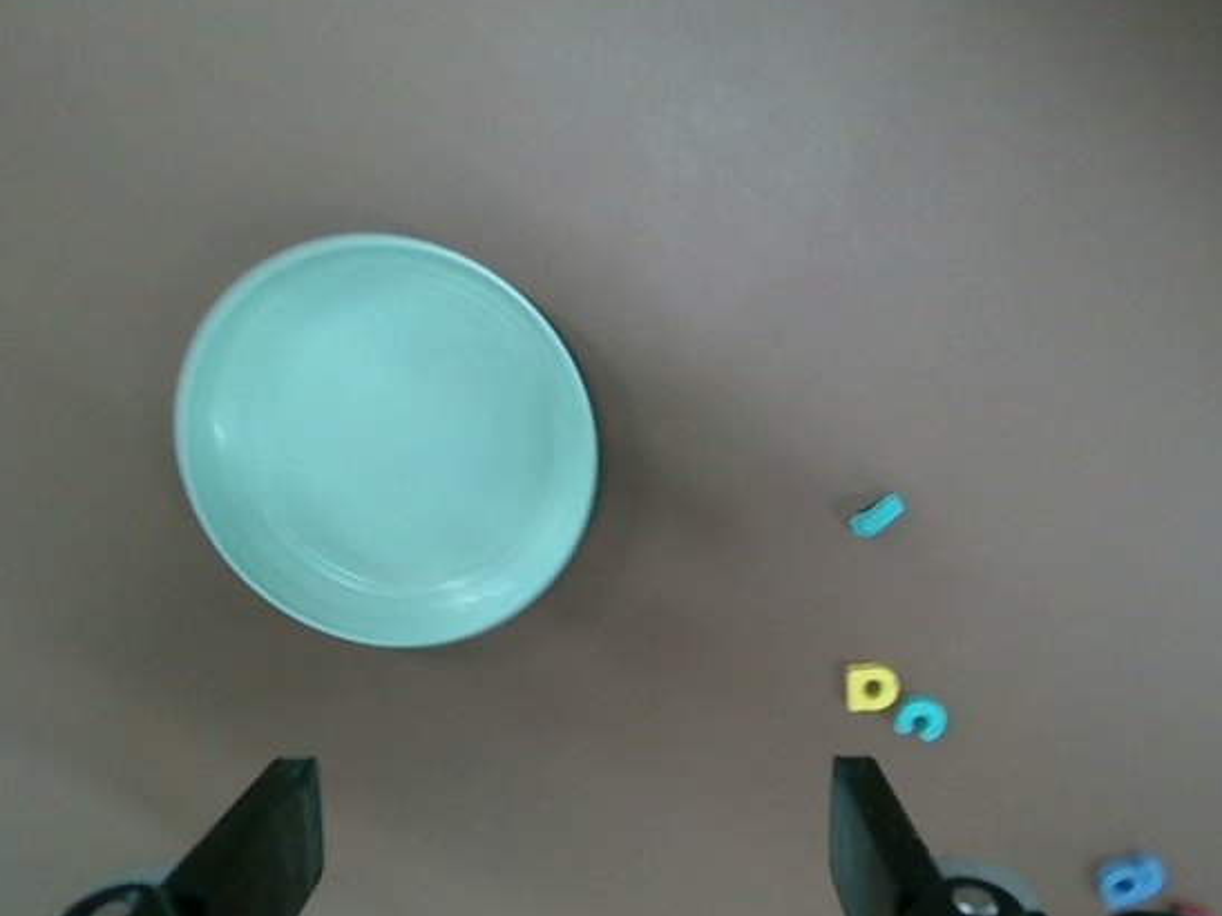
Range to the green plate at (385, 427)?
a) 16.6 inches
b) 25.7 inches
a
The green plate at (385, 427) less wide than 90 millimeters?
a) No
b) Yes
a
